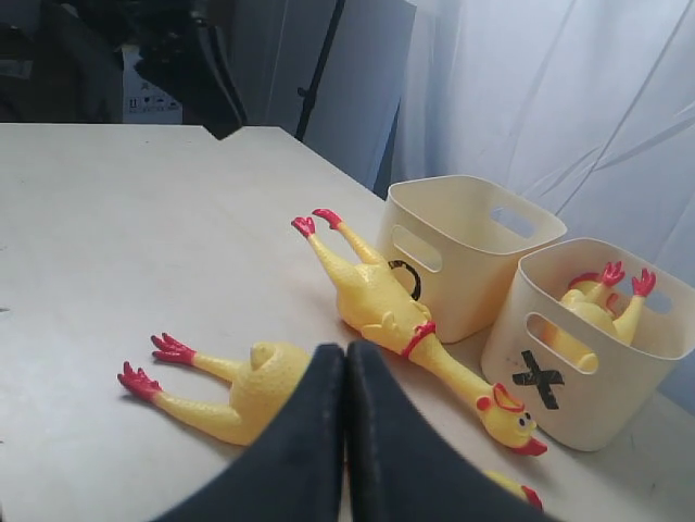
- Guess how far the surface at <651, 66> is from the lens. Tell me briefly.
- The depth of the surface at <651, 66> is 31.4in.
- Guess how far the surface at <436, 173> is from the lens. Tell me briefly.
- The depth of the surface at <436, 173> is 48.0in.
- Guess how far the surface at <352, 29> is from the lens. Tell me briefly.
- The depth of the surface at <352, 29> is 56.8in.
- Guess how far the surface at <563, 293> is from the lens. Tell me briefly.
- The depth of the surface at <563, 293> is 28.6in.
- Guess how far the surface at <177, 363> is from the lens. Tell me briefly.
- The depth of the surface at <177, 363> is 20.6in.
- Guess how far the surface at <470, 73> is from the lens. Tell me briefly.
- The depth of the surface at <470, 73> is 41.3in.
